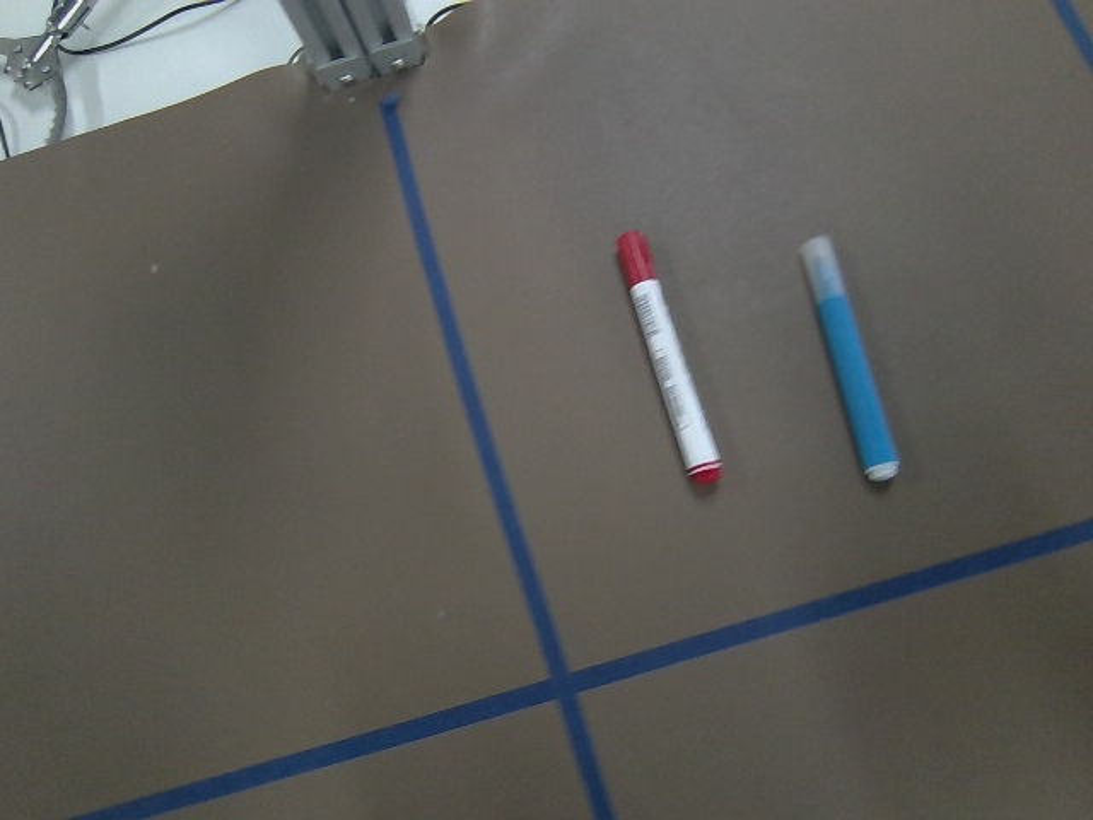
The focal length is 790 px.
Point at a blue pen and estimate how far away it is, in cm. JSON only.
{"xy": [863, 405], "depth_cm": 39.9}
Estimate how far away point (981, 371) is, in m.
0.408
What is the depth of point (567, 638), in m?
0.393
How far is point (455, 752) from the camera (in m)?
0.384
